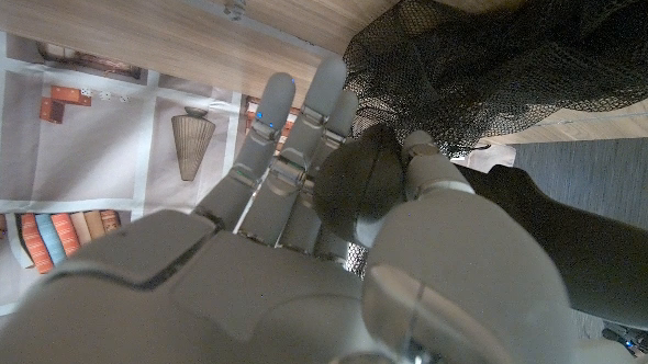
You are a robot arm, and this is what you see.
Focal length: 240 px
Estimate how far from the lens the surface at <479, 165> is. About 91.5 centimetres.
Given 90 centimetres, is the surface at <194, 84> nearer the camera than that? Yes.
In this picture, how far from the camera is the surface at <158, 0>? About 24.4 centimetres.
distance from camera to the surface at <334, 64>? About 12.1 centimetres.
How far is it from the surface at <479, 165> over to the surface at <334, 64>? About 97.8 centimetres.
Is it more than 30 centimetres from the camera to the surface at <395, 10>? No.
